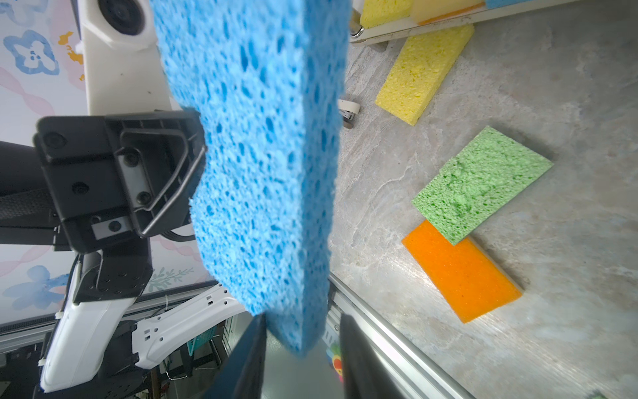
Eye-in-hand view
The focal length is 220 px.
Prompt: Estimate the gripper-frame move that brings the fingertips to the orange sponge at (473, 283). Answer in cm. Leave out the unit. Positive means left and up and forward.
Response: [-20.5, -11.4, 13.0]

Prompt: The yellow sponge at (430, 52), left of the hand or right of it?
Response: right

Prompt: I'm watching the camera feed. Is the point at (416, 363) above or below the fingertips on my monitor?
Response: Below.

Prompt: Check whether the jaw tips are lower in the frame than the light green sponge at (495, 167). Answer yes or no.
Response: Yes.

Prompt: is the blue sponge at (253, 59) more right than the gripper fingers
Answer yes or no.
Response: No.

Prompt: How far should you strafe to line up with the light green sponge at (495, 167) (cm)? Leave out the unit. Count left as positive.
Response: -21.6

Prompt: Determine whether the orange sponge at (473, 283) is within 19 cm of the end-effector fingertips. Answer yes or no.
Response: No.

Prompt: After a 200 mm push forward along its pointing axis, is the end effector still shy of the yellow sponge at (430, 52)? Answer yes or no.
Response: Yes.

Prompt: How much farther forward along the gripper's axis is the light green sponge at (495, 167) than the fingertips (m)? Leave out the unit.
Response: 0.171

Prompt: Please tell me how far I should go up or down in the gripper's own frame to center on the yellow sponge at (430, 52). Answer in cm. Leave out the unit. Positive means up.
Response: 11.9

